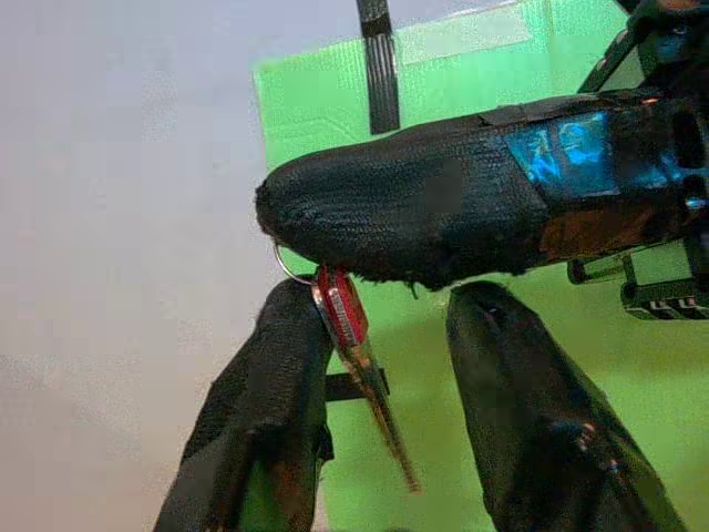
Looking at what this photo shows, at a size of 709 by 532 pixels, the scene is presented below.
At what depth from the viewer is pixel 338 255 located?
7.5 cm

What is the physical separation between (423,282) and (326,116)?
0.706ft

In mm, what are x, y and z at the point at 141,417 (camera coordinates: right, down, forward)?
(-149, 105, 308)

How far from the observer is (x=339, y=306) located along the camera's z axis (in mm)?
86

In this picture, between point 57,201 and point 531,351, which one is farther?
point 57,201

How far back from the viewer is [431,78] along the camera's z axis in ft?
0.852

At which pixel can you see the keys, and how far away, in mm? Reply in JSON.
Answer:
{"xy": [346, 333], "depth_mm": 87}

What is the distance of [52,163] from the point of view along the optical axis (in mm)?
302

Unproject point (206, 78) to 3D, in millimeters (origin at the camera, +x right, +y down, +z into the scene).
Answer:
(-94, -115, 279)

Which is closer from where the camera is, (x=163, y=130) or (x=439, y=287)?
(x=439, y=287)

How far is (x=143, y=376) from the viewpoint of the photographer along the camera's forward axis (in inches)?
12.02

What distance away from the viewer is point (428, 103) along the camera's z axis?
26.1cm

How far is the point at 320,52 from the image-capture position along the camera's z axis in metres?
0.266

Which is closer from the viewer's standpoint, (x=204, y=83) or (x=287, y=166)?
(x=287, y=166)

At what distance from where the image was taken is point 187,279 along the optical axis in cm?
29.5

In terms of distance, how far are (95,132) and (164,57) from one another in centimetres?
6.8

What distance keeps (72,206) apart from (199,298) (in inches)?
4.27

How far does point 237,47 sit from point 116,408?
9.92 inches
